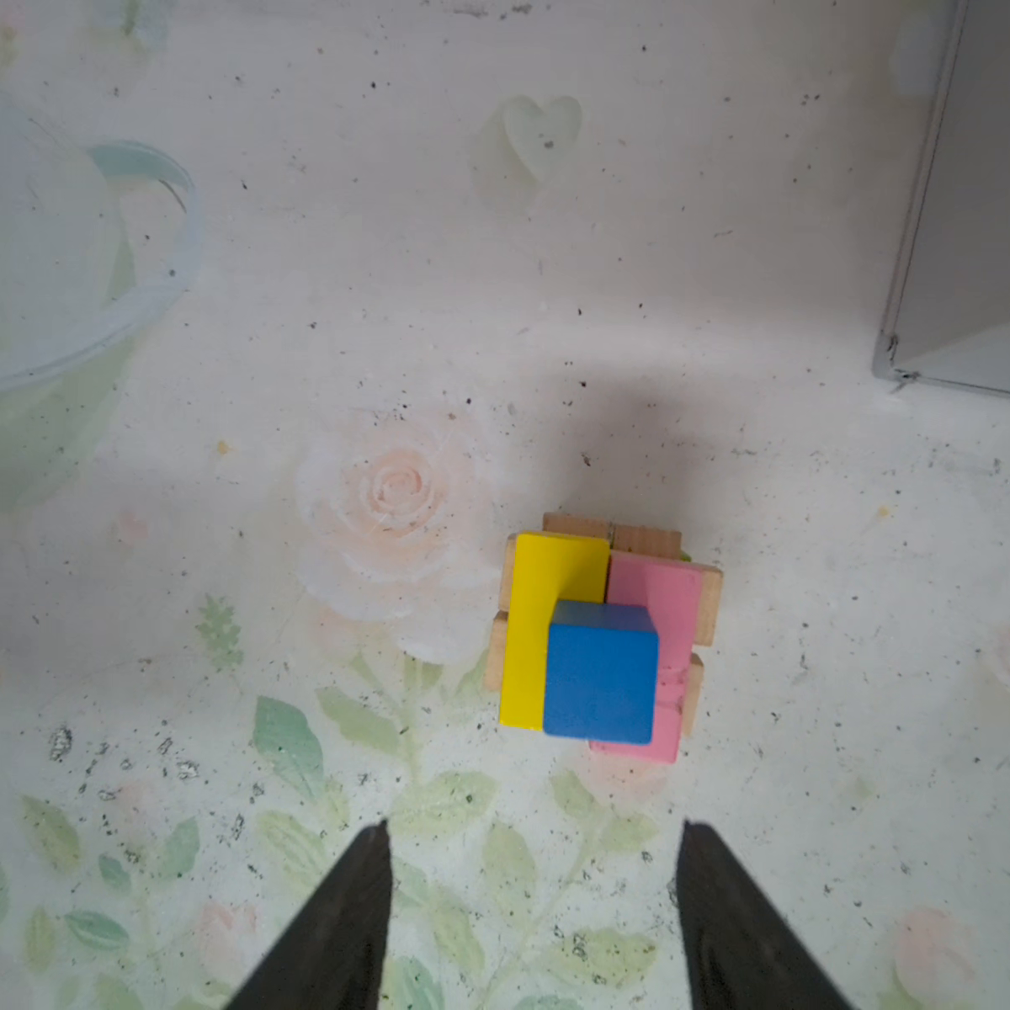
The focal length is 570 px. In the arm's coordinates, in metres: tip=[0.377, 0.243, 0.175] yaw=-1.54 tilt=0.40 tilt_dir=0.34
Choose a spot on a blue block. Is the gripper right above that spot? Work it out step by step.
Blue block: at (603, 636)
Where the gripper would land: (557, 714)
Offset right in the image ≈ 0.012 m
Offset up in the image ≈ 0.020 m
Image right, in the arm's axes = (cos(yaw), sin(yaw)) = (cos(-1.54), sin(-1.54)) = (0.031, -1.000)
Image up, in the arm's axes = (-sin(yaw), cos(yaw)) = (1.000, 0.031)
Move = offset right * image right + offset up * image up = 0.012 * (0.031, -1.000) + 0.020 * (1.000, 0.031) = (0.020, -0.011) m
Goal = tip + move = (0.377, 0.243) + (0.020, -0.011) = (0.397, 0.232) m
Distance to move = sqrt(0.020^2 + (-0.011)^2) = 0.023 m
Lined up (within 0.02 m)? 0.023 >= 0.02, so no
